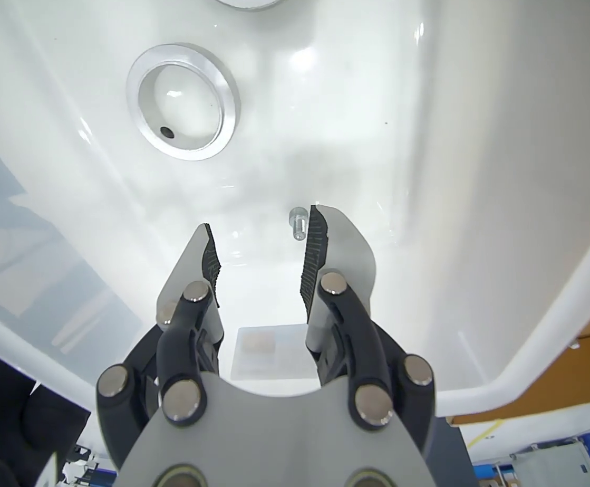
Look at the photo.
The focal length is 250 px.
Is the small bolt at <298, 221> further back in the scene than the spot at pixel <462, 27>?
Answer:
Yes
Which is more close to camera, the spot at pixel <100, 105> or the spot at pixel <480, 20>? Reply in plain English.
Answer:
The spot at pixel <480, 20> sits closer.
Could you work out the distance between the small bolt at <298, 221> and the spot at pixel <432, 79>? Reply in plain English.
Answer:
My estimate is 99 mm.
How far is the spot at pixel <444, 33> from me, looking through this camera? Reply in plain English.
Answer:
101 mm, roughly.
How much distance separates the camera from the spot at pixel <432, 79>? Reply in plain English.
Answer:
Around 114 mm.
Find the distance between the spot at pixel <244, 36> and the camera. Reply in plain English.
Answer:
It's 101 mm away.
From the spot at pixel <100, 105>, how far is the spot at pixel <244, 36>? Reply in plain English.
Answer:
It comes to 81 mm.
